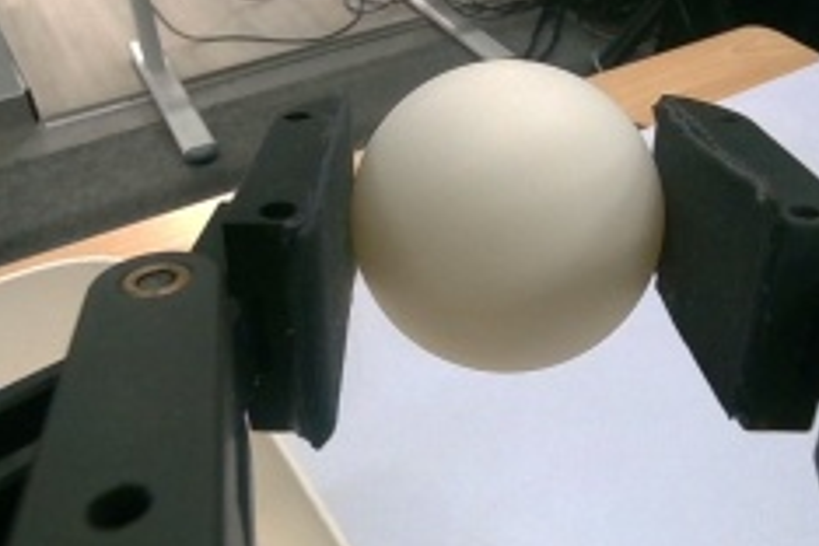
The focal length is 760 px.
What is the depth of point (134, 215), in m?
1.487
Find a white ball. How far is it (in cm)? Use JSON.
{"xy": [509, 183], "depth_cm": 10.2}
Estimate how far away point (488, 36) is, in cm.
206.5
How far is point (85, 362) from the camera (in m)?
0.065
